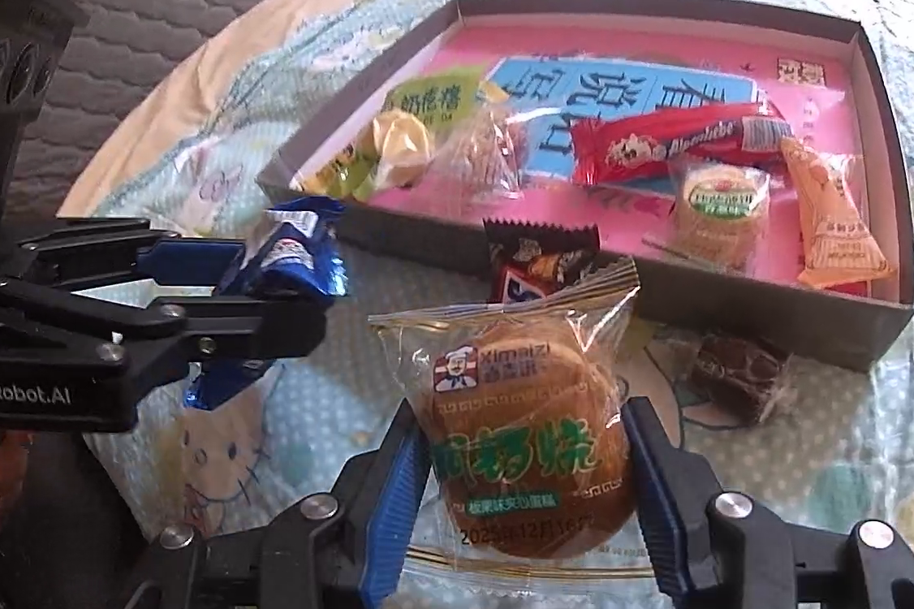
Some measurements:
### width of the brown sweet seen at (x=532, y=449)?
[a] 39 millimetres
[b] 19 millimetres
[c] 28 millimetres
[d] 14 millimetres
a

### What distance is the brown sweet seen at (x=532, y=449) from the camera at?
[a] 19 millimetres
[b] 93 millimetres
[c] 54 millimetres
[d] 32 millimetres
b

